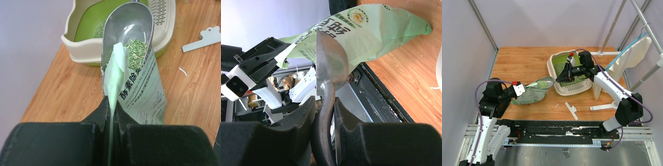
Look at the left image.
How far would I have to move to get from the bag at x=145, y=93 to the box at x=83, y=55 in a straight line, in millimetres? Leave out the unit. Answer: 293
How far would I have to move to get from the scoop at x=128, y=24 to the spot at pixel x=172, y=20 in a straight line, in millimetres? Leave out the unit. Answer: 204
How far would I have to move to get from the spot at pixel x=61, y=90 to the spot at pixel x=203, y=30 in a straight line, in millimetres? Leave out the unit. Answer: 555
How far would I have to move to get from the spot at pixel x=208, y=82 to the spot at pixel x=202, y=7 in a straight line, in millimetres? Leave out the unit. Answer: 252
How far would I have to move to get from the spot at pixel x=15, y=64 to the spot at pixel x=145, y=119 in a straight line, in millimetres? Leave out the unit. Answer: 592
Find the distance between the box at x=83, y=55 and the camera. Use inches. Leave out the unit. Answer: 17.1
